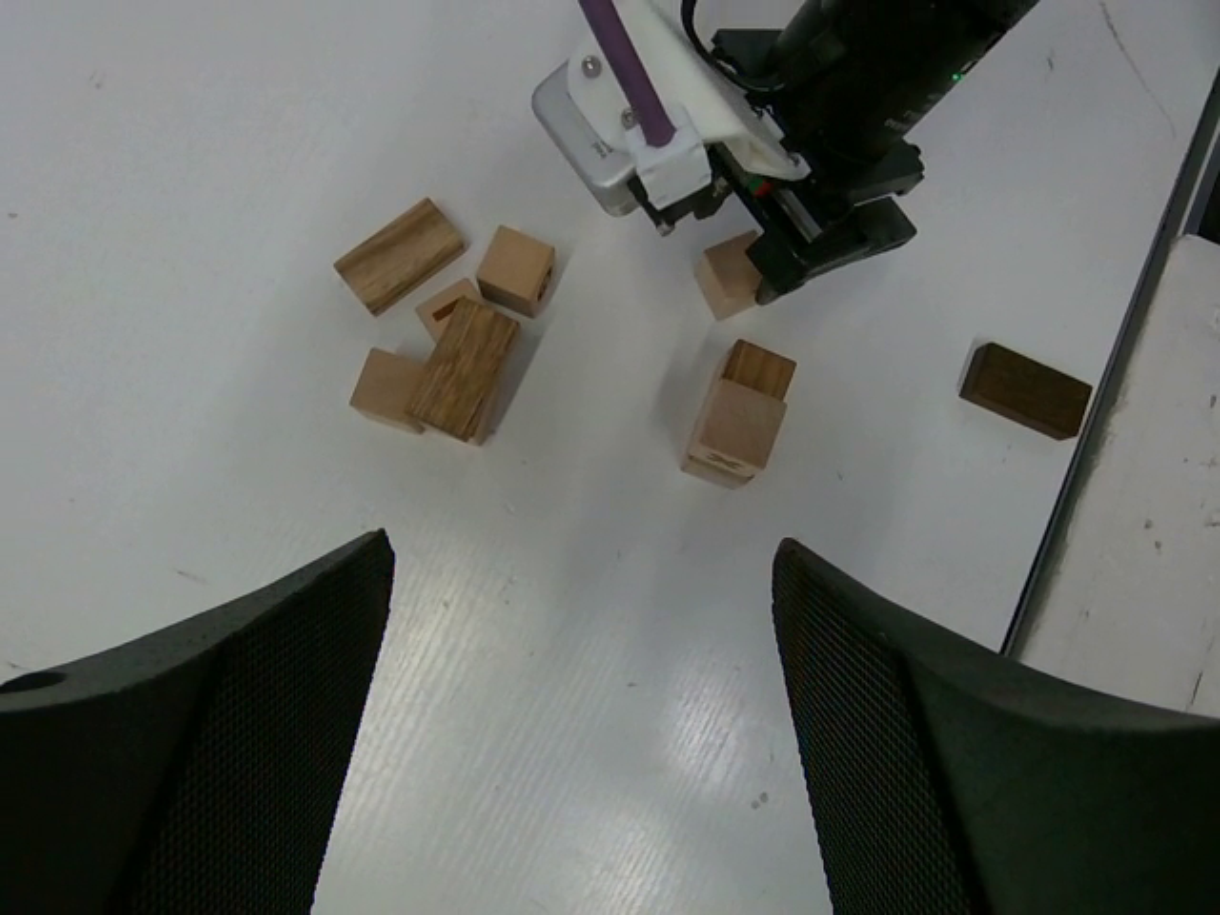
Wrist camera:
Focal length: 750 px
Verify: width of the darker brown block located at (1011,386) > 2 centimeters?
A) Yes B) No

A) Yes

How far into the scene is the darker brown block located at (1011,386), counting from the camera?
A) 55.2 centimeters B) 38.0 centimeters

B) 38.0 centimeters

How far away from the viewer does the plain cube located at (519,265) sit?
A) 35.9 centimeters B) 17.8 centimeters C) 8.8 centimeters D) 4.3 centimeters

A) 35.9 centimeters

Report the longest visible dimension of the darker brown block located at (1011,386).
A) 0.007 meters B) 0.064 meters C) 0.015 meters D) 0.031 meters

B) 0.064 meters

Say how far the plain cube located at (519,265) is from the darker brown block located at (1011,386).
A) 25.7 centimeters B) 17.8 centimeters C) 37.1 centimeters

A) 25.7 centimeters

